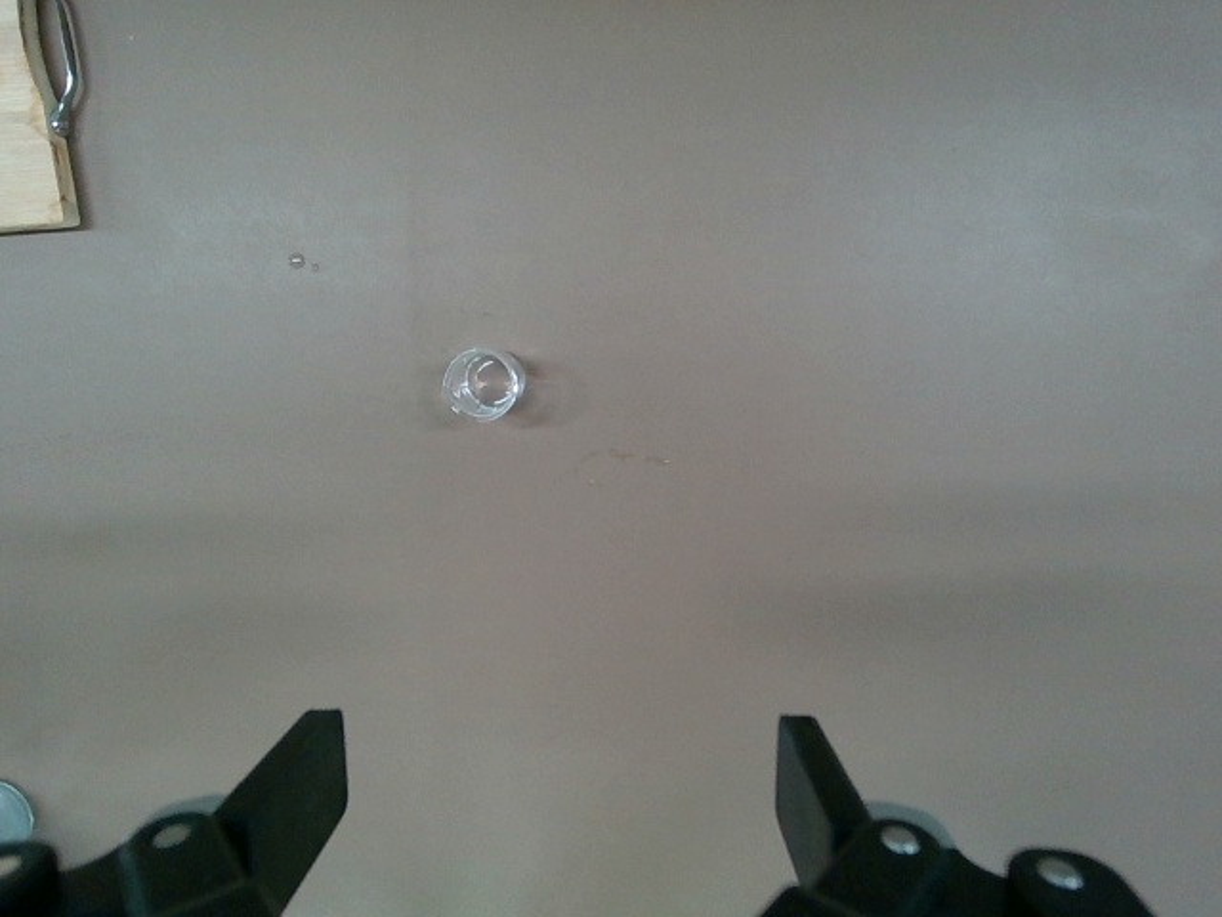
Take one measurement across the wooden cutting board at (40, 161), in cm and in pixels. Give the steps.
Real size ~ 12.5 cm
Endpoints: (40, 41), (40, 228)
Size in pixels = 228 - 41 = 187 px
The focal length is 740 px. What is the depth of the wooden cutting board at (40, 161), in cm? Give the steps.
Depth = focal length * real size / size in pixels = 740 * 12.5 / 187 = 49.5 cm
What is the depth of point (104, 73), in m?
0.52
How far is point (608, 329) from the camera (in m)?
0.54
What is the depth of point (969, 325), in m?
0.54
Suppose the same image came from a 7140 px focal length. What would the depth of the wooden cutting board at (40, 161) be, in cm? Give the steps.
Depth = focal length * real size / size in pixels = 7140 * 12.5 / 187 = 477.3 cm
